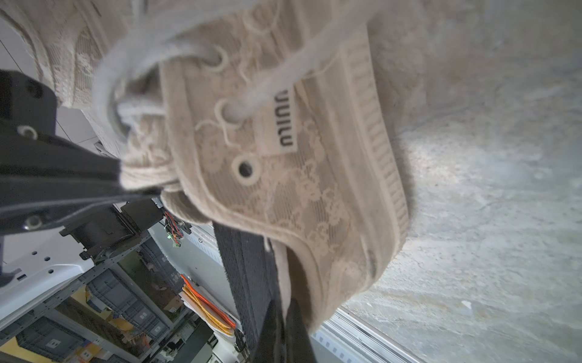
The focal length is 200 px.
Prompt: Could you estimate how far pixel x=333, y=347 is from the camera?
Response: 30.0 centimetres, roughly.

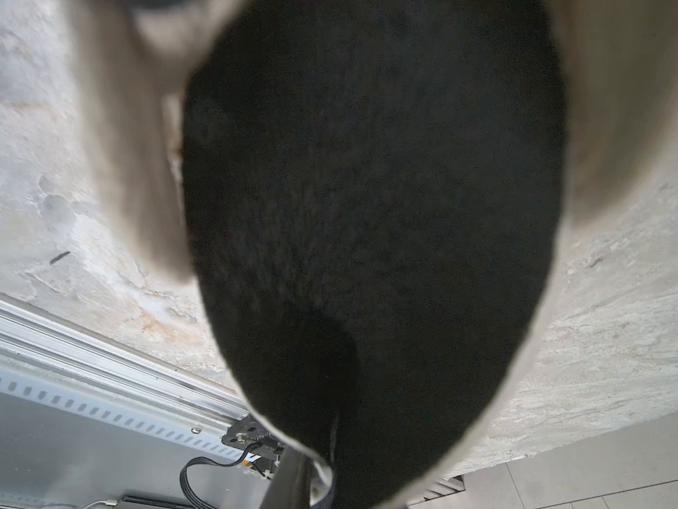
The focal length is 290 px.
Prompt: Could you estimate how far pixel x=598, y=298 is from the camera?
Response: 21.2 centimetres, roughly.

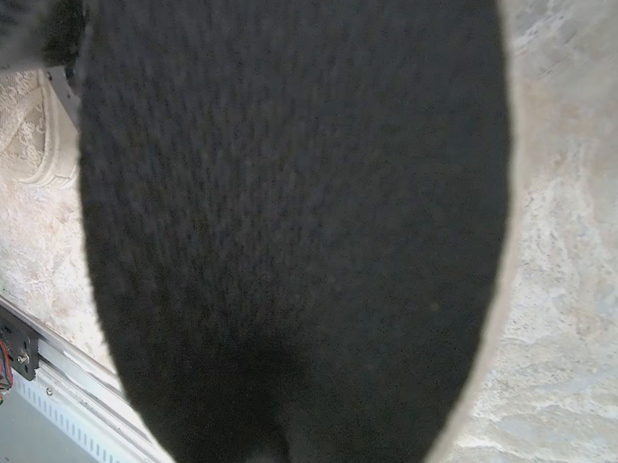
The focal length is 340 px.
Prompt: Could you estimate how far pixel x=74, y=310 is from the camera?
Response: 33.1 centimetres, roughly.

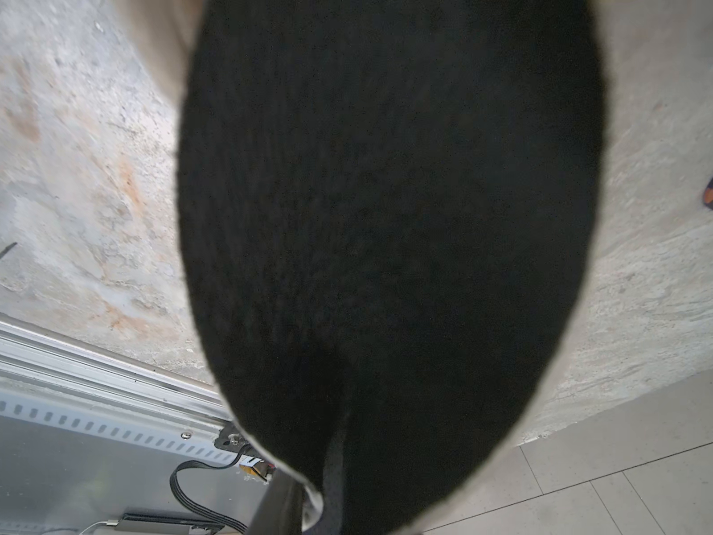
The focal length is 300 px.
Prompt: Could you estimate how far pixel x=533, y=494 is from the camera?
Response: 41.9 centimetres, roughly.

